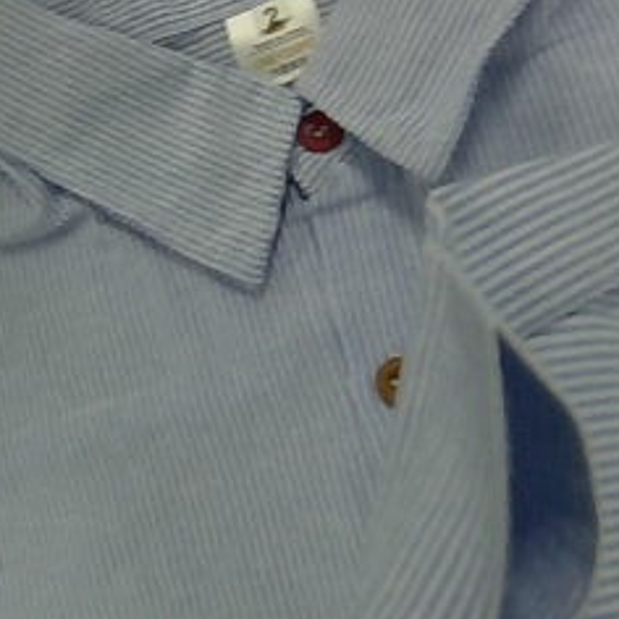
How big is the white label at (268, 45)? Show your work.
True size ~ 2.5 cm
Edge pixels: (236, 60), (318, 24)
Apparent size = sqrt((318 - 236)**2 + (60 - 24)**2) = 90 px
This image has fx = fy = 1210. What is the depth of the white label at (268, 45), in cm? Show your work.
Depth = focal length * true size / apparent size = 1210 * 2.5 / 90 = 33.6 cm
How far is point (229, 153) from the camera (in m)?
0.334
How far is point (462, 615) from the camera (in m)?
0.168
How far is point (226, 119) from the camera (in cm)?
33.6
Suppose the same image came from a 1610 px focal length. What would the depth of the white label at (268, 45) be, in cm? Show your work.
Depth = focal length * true size / apparent size = 1610 * 2.5 / 90 = 44.7 cm
